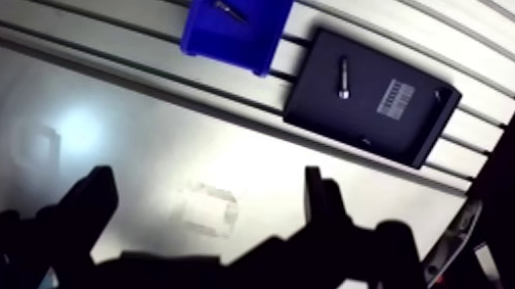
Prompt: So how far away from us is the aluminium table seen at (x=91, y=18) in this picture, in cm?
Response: roughly 46.7 centimeters

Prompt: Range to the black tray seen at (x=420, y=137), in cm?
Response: roughly 52.6 centimeters

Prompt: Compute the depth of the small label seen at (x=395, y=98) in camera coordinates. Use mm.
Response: roughly 506 millimeters

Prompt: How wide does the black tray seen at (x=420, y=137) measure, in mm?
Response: roughly 131 millimeters

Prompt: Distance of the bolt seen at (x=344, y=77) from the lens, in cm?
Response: roughly 48.4 centimeters

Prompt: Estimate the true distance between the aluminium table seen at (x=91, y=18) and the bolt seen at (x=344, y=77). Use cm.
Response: roughly 34.2 centimeters

